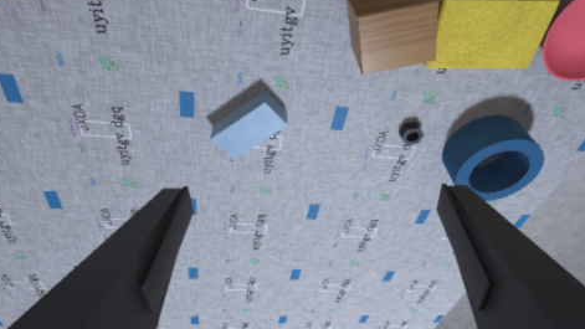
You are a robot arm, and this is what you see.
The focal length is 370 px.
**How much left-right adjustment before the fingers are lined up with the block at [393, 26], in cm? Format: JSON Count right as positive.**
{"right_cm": 7}

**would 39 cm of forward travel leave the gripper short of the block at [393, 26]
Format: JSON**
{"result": false}

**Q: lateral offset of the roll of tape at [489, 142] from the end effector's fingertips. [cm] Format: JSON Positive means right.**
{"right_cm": 21}

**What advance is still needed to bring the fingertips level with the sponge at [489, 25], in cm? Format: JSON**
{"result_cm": 28}

